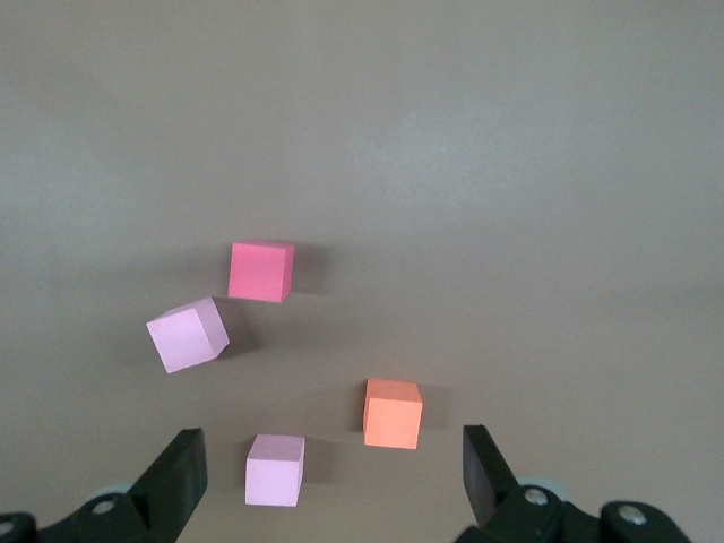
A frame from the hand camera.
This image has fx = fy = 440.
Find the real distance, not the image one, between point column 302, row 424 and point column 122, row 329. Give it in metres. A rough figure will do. Roughly 0.26 m
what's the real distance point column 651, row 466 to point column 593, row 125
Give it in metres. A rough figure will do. Roughly 0.46 m
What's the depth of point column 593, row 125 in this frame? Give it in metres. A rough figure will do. Roughly 0.51 m
